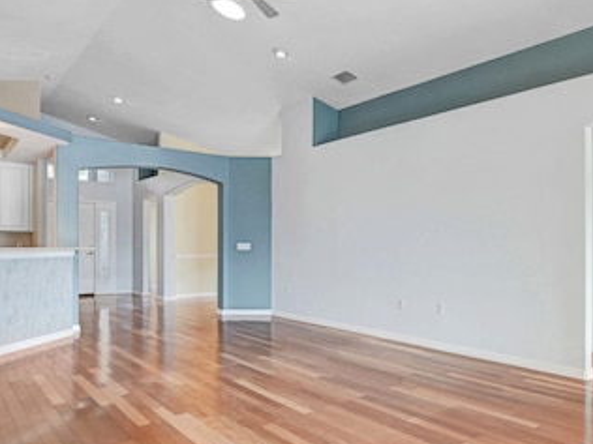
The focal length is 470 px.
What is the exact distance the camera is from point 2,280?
19.8ft

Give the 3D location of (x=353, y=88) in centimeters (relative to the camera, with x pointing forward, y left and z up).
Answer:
(667, -88, 186)

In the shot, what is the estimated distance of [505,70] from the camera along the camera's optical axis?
15.6 ft

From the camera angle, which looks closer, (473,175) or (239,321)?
(473,175)

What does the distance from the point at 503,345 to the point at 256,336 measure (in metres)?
3.33

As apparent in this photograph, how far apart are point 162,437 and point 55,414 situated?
1.04 metres

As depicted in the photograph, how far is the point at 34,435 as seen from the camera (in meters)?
3.34

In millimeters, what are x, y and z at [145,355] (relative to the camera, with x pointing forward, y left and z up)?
(5640, 1529, -1470)

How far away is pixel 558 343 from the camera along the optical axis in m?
3.81

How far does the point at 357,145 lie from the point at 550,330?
3.62 meters

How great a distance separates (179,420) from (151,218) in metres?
9.63

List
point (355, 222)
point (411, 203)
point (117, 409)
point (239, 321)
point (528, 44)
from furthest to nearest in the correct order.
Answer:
point (239, 321)
point (355, 222)
point (411, 203)
point (528, 44)
point (117, 409)

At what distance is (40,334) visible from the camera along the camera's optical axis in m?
6.53

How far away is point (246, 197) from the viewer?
8.63 meters

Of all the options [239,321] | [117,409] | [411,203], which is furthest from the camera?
[239,321]

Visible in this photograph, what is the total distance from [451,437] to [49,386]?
348cm

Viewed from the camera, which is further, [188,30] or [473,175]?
[188,30]

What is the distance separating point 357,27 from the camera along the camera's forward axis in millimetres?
5232

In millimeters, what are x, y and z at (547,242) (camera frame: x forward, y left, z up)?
(3953, -2349, -189)

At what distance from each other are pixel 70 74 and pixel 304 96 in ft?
12.7

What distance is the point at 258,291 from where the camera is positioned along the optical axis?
8475mm

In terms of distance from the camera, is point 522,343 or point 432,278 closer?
point 522,343

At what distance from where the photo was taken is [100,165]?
8003mm
